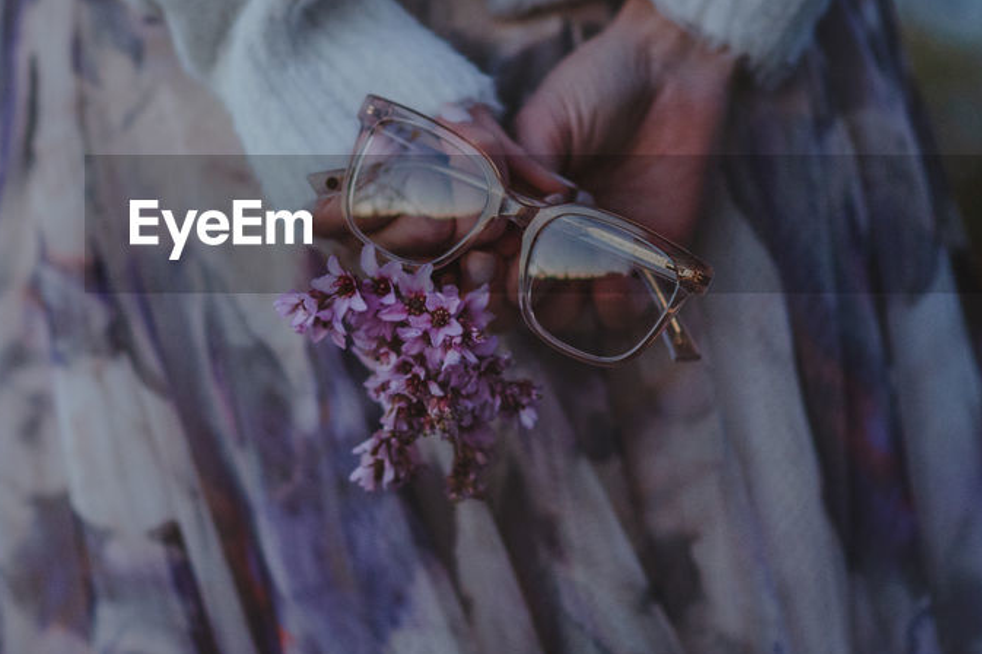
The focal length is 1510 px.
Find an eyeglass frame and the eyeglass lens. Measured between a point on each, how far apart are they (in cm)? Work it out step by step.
Eyeglass frame: at (531, 228), depth ≈ 51.5 cm
Eyeglass lens: at (596, 286), depth ≈ 52.3 cm
Offset in the image plane ≈ 3.0 cm
Depth offset = 52.3 - 51.5 = 0.8 cm
Total distance = √(offset in the image plane² + depth offset²) = √(3.0² + 0.8²) = 3.1 cm
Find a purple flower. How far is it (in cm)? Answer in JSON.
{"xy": [416, 365], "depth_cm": 49.7}
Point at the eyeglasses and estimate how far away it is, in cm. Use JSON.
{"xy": [559, 238], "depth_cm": 51.4}
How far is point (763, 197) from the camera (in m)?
0.61
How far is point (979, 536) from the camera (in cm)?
65.2
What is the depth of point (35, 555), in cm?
64.9
